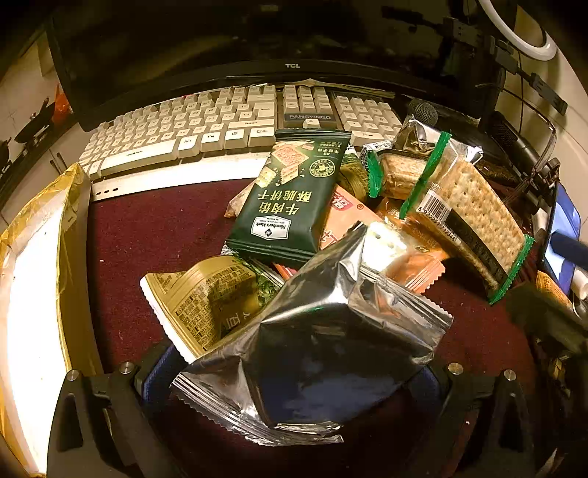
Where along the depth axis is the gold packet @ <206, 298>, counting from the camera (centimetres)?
About 9.1 centimetres.
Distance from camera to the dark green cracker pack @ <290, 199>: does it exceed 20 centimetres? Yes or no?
No.
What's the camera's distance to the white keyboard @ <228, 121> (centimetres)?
About 20.0 centimetres.
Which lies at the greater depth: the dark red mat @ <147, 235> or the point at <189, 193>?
The point at <189, 193>.
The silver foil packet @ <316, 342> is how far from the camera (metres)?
About 0.062 metres.
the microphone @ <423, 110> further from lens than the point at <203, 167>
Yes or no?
Yes.
